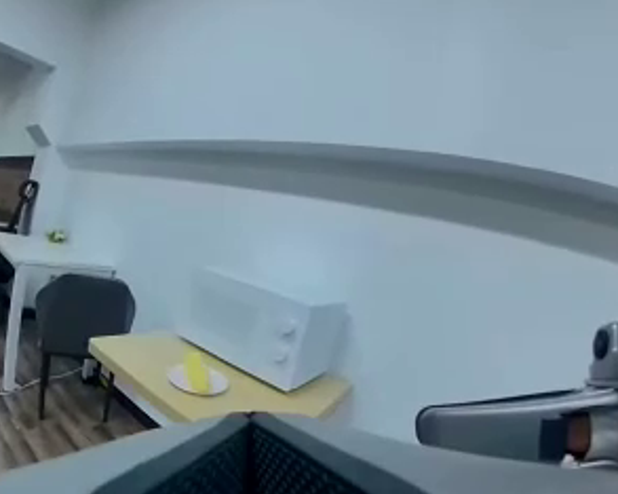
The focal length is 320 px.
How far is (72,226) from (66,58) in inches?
58.17

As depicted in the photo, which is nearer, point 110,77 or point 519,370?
point 519,370

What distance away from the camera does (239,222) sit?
1313 millimetres

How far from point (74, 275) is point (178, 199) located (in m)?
0.63

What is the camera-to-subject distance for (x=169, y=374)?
2.243ft

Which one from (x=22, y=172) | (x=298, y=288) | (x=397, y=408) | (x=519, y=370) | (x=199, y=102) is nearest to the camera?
(x=519, y=370)

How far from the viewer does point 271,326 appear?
2.704ft

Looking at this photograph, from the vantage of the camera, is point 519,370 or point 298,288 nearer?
point 519,370

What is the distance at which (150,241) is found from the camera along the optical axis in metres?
1.54

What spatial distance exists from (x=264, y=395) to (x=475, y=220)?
31.37 inches

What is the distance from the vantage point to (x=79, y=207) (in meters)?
1.93

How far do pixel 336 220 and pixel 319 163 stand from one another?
0.23 meters

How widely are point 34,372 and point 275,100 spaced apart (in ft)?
6.62

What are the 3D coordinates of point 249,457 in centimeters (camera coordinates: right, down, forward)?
(-1.7, 6.9, 9.1)

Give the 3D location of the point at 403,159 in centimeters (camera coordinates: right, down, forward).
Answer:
(30.2, -27.4, 100.1)

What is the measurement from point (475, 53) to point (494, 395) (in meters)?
1.00

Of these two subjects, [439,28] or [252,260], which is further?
[252,260]

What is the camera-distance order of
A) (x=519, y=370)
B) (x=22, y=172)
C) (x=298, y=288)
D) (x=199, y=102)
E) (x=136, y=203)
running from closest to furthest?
1. (x=519, y=370)
2. (x=298, y=288)
3. (x=199, y=102)
4. (x=136, y=203)
5. (x=22, y=172)

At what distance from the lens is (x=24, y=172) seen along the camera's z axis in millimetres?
2557

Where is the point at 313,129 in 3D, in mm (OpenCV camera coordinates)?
(22, -393, 1051)

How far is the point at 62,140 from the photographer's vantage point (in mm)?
1981

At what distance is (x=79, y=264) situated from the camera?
1429 mm

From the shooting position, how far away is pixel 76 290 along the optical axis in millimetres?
1049
